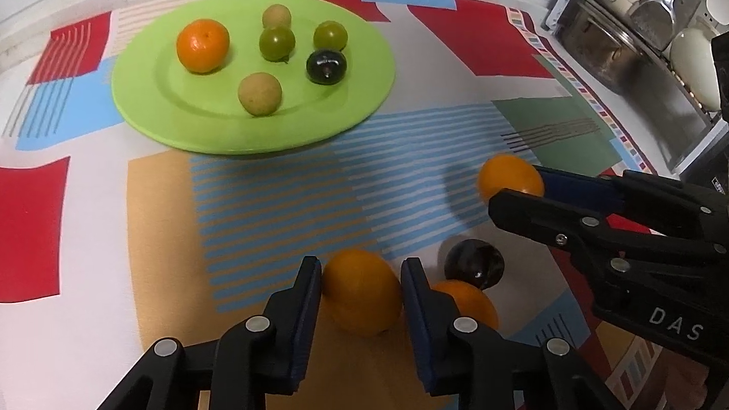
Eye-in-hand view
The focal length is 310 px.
> To get to the green plate at (187, 110) in this view, which way must the orange fruit at (360, 285) slide, left or right?
Left.
> in the photo, does the dark round fruit at (476, 262) have to go down or up to get to the green plate at (187, 110)?
Up.
> Toward the dark round fruit at (476, 262): must the green round fruit at (329, 36) shift left or right in the frame?
Right.
> Is the orange fruit at (360, 285) narrow enough to fit between gripper fingers that open to 5 centimetres? Return a boolean.
True
> Which way does the orange fruit at (360, 285) need to move relative to the camera to reach the green plate at (187, 110), farther or closer?
Farther.
